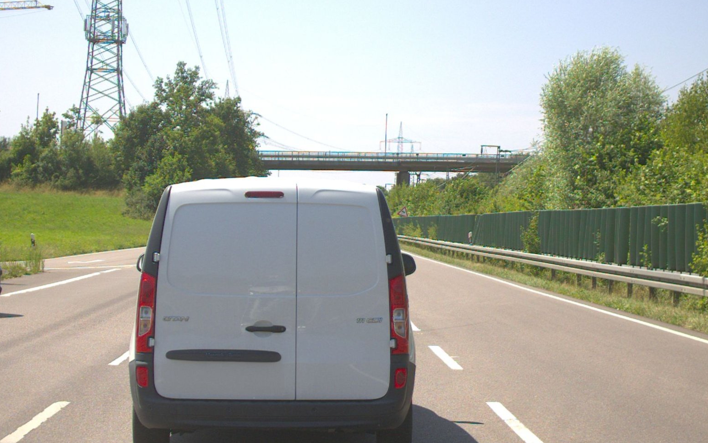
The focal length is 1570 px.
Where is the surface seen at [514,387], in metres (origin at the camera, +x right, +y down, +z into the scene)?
(1.48, 1.51, 14.43)

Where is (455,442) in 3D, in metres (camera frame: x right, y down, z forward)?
(0.70, 1.51, 10.80)

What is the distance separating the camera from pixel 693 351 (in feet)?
62.5

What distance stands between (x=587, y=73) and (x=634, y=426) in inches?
1637

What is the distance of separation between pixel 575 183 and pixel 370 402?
141ft

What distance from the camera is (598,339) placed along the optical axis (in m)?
20.8

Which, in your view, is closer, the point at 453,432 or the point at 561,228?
the point at 453,432

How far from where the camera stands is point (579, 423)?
11.9 meters

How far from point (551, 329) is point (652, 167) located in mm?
23717

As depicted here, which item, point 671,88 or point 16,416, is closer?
point 16,416

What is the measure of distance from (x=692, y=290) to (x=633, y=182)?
14.3 metres

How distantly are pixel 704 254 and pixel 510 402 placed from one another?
14.8 m

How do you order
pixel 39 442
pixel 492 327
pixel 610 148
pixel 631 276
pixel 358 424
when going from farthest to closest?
pixel 610 148
pixel 631 276
pixel 492 327
pixel 39 442
pixel 358 424

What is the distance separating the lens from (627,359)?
705 inches

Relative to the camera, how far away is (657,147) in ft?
163

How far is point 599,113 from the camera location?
50.9 m

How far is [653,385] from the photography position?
14979 mm

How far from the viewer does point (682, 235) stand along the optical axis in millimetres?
29098

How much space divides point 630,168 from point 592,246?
11.3m

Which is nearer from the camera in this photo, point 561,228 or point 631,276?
point 631,276

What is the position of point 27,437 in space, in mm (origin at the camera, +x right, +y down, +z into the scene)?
(-2240, 1469, 10743)

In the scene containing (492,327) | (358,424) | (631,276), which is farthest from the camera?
(631,276)

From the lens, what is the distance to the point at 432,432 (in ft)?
37.2
